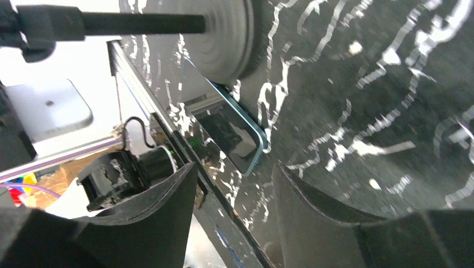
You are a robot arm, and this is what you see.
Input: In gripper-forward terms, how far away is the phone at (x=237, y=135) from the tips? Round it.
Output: Looks like 0.09 metres.
